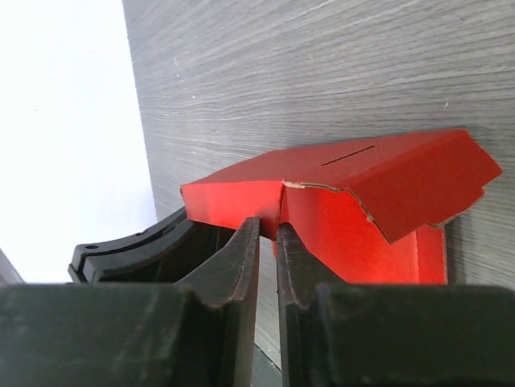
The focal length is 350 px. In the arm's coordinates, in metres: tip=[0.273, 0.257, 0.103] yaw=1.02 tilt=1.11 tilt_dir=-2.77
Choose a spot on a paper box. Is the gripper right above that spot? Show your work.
Paper box: at (368, 203)
Going straight down, the gripper lands at: (267, 227)
Offset right in the picture ≈ 0.041 m
Offset up in the picture ≈ 0.021 m
Picture right, in the arm's axes = (cos(yaw), sin(yaw)) = (cos(1.02), sin(1.02)) = (0.523, 0.852)
Picture up, in the arm's axes = (-sin(yaw), cos(yaw)) = (-0.852, 0.523)
Move = offset right × picture right + offset up × picture up = 0.041 × (0.523, 0.852) + 0.021 × (-0.852, 0.523) = (0.004, 0.046) m
Goal = tip + move = (0.273, 0.257) + (0.004, 0.046) = (0.277, 0.303) m
Length of the move = √(0.004² + 0.046²) = 0.046 m
Lined up (within 0.02 m)? 0.046 ≥ 0.02, so no
